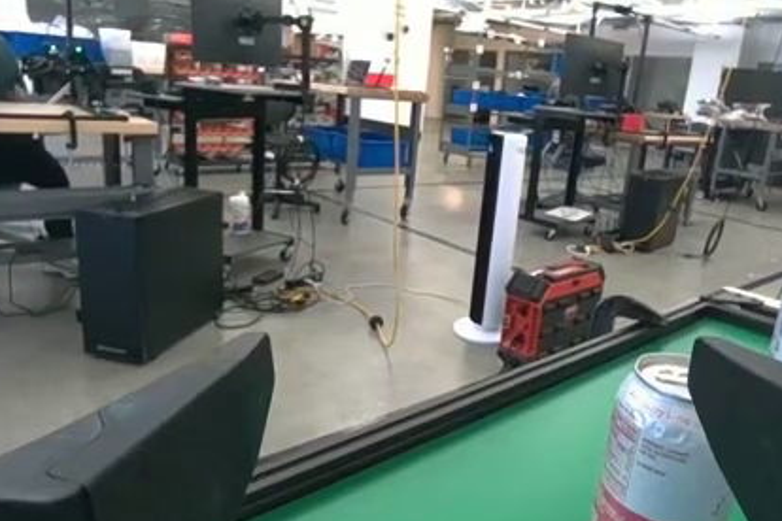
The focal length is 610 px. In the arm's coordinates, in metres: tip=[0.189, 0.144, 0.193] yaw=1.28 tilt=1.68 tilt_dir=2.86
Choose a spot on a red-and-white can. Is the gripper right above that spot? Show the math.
Red-and-white can: pixel (663, 501)
Where the gripper would land: below the image
Gap right in the image ≈ 0.111 m
Gap up in the image ≈ 0.147 m
Image right, in the arm's axes = (cos(yaw), sin(yaw)) = (cos(1.28), sin(1.28)) = (0.287, 0.958)
Image up, in the arm's axes = (-sin(yaw), cos(yaw)) = (-0.958, 0.287)
Move = gap right × image right + gap up × image up = 0.111 × (0.287, 0.958) + 0.147 × (-0.958, 0.287) = (-0.109, 0.149) m
Target = tip + move = (0.189, 0.144) + (-0.109, 0.149) = (0.080, 0.293) m
Distance to move = √((-0.109)² + 0.149²) = 0.185 m
Lined up (within 0.02 m)? 0.185 ≥ 0.02, so no
